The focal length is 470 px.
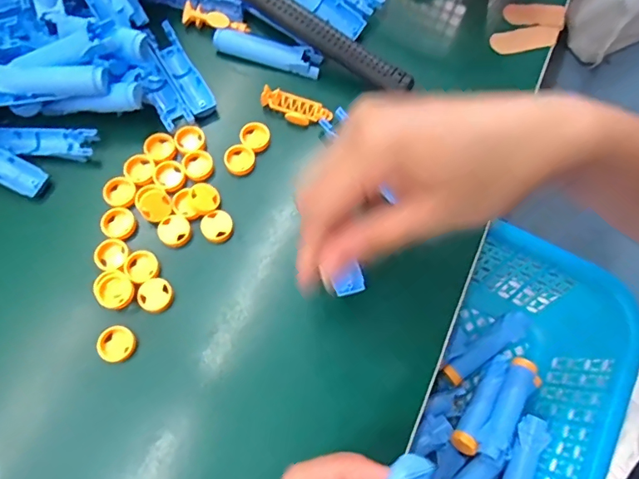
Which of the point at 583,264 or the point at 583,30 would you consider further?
the point at 583,30

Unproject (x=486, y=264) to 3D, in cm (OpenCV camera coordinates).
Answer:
(13.4, 2.0, 37.4)

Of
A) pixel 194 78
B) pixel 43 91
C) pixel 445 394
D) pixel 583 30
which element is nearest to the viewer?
pixel 43 91

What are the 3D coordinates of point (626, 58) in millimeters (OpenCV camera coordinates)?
(810, -477, 1227)

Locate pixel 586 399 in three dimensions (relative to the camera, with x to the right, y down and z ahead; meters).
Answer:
(0.186, 0.112, 0.326)

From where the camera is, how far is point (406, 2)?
0.361m

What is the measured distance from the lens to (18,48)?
302mm

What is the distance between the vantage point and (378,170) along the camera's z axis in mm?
178

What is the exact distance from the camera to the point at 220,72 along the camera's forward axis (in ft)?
1.110

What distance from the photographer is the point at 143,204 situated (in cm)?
28.4

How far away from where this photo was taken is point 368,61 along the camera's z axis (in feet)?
1.028

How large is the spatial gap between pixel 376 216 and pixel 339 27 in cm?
21.5

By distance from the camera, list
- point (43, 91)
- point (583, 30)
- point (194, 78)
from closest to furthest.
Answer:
1. point (43, 91)
2. point (194, 78)
3. point (583, 30)

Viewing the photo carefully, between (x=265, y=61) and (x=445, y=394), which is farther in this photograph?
(x=445, y=394)

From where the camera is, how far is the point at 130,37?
0.923ft

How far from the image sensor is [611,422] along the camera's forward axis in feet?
0.983

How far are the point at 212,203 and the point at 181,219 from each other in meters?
0.021

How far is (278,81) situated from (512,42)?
0.581 ft

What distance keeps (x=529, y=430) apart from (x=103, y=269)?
1.002ft

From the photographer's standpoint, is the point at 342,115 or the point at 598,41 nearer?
the point at 342,115

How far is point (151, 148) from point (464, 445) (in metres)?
0.299

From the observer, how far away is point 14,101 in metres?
0.285

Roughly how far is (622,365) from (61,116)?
40.8 centimetres
